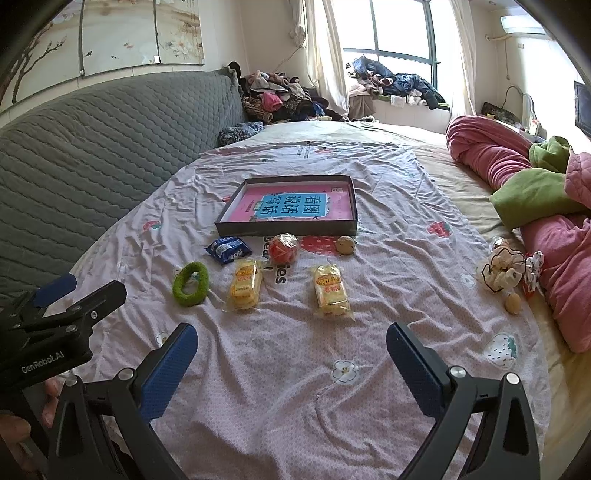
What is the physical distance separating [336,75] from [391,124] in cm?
92.9

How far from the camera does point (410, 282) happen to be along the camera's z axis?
320 millimetres

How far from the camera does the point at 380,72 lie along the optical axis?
2282 mm

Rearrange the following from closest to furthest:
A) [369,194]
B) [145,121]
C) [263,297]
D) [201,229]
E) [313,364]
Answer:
[313,364] < [263,297] < [201,229] < [369,194] < [145,121]

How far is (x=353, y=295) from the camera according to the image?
1.030 feet

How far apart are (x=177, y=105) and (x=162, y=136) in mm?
245

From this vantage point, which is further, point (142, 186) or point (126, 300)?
point (142, 186)

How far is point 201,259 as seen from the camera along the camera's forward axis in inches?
16.67

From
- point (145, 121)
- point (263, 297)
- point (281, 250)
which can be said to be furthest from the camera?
point (145, 121)

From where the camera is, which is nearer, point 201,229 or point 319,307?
point 319,307

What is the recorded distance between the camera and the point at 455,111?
6.699 ft

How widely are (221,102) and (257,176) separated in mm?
1085

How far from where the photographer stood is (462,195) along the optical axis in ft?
1.85

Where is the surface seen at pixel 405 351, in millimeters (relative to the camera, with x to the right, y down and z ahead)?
(50, 49, 85)

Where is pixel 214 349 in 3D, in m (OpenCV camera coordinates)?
(-0.105, 0.140, 0.256)

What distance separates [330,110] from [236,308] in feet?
7.71

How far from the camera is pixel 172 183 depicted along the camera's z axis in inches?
30.35

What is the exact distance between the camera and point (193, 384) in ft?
0.71

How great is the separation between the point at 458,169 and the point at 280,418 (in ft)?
3.31

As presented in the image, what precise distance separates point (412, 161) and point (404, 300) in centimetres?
66.4

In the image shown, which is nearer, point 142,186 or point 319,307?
point 319,307

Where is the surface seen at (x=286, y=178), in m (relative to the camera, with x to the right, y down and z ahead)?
(-0.025, -0.177, 0.637)

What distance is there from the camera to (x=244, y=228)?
18.70 inches
